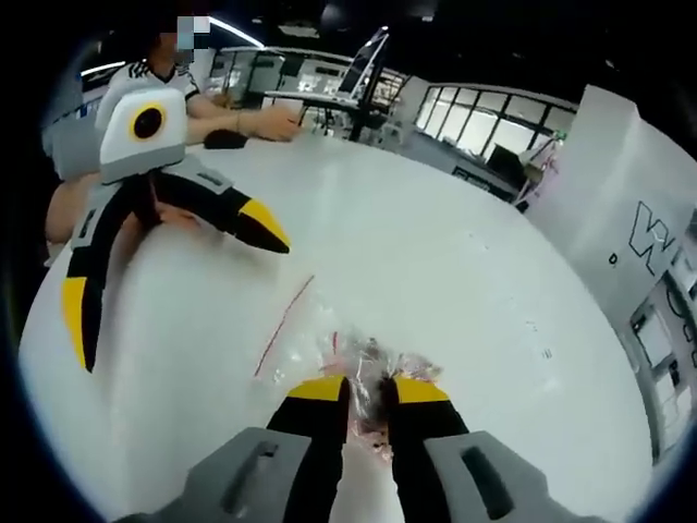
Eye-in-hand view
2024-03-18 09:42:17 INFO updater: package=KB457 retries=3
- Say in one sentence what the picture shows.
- The picture shows a gripper with yellow-tipped black fingers at a clear plastic bag on a white table, with a second gripper and a seated person to the left.
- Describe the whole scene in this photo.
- A gripper with black and yellow fingertips holds crinkled clear plastic over a large white table. Another similar gripper is at the left, near a seated person in a white top with dark stripes on the shoulder. Behind them is an indoor space with windows, strip lights and a white panel with black lettering.
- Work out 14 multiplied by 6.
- 14 multiplied by 6 is 84.
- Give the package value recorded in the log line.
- KB457
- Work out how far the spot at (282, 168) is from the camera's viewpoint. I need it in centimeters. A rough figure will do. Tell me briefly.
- Somewhere near 35 centimetres.
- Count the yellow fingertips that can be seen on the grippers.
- Four
